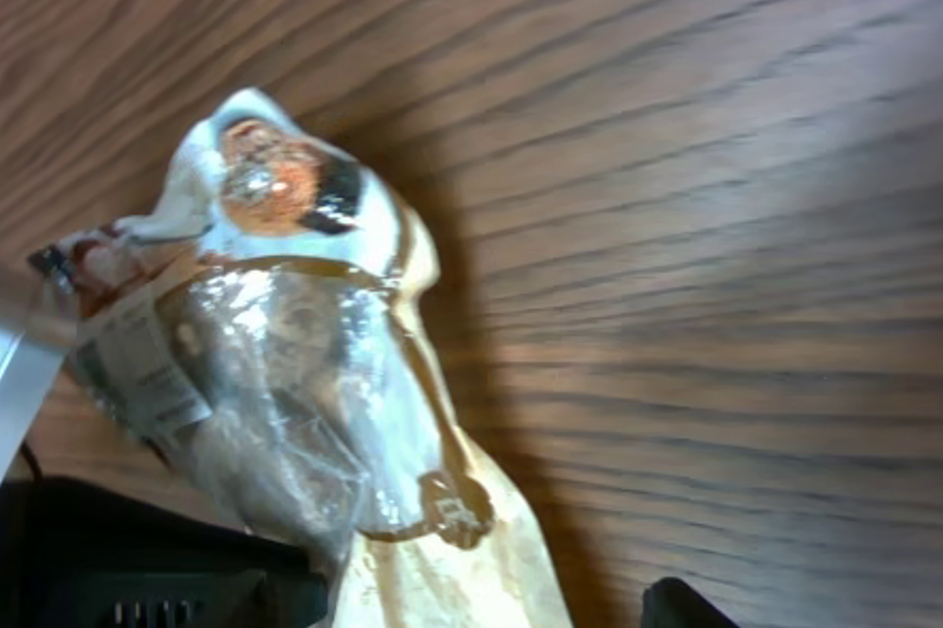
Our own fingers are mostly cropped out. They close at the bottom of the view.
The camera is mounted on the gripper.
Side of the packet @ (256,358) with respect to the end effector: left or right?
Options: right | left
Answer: left
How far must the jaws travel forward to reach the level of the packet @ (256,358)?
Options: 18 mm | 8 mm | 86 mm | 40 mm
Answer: 86 mm
